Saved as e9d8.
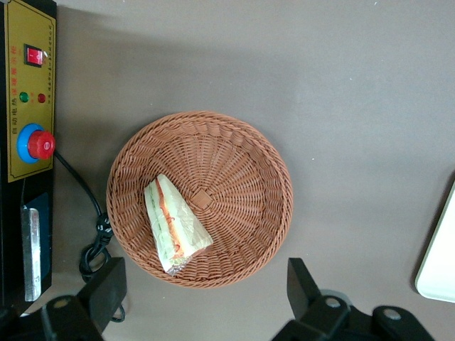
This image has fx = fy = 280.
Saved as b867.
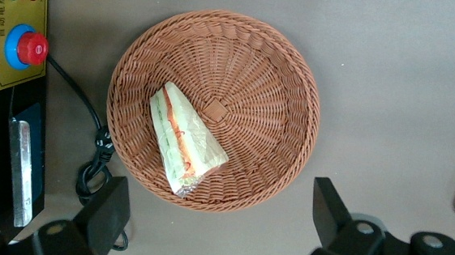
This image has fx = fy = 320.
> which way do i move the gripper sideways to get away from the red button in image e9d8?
right
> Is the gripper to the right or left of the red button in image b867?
right
